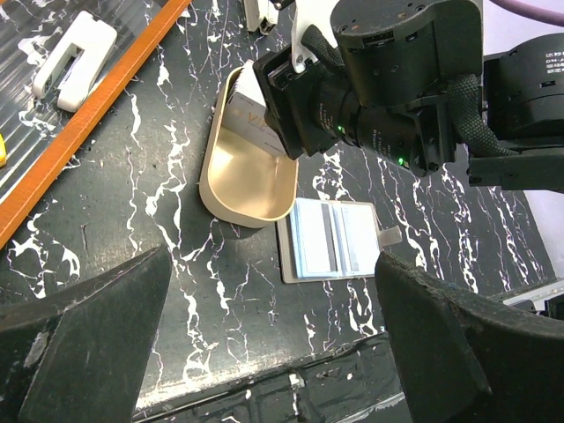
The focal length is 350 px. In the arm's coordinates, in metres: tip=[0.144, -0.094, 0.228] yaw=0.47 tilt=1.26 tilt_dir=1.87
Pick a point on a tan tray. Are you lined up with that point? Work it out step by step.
Tan tray: pixel (248, 185)
Spot straight below the gripper: (167, 302)
Error right in the image ≈ 0.077 m
Error up in the image ≈ 0.137 m
Image right, in the arm's axes = (cos(yaw), sin(yaw)) = (cos(0.47), sin(0.47)) = (0.892, 0.453)
Image up, in the arm's axes = (-sin(yaw), cos(yaw)) = (-0.453, 0.892)
Move = error right × image right + error up × image up = 0.077 × (0.892, 0.453) + 0.137 × (-0.453, 0.892) = (0.007, 0.157) m
Goal = tip + move = (0.144, -0.094) + (0.007, 0.157) = (0.151, 0.063) m
Length of the move = √(0.007² + 0.157²) = 0.157 m
Lined up (within 0.02 m)? 0.157 ≥ 0.02, so no
